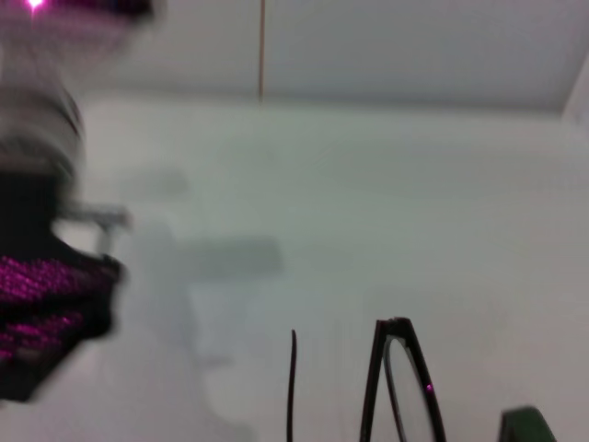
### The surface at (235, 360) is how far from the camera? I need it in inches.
15

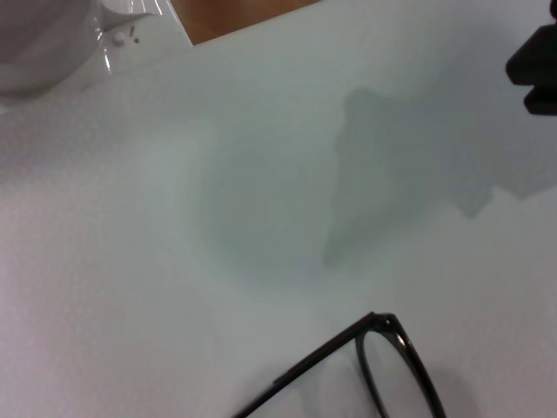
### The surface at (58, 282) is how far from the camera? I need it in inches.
8

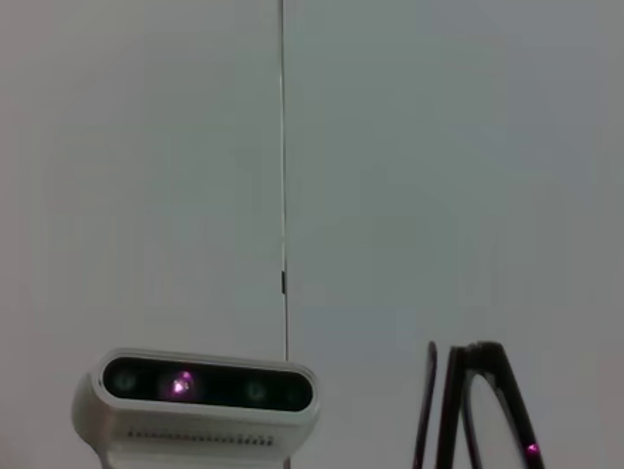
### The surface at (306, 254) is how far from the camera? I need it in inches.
31

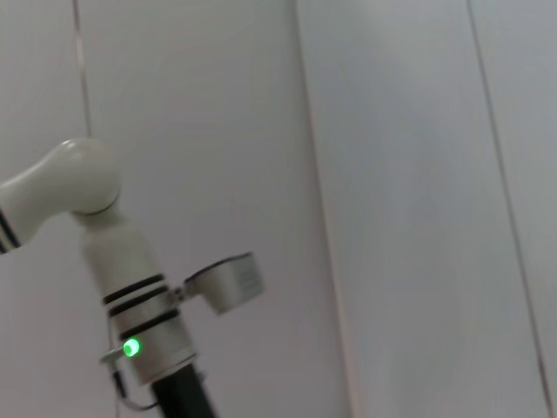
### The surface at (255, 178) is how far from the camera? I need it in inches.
38

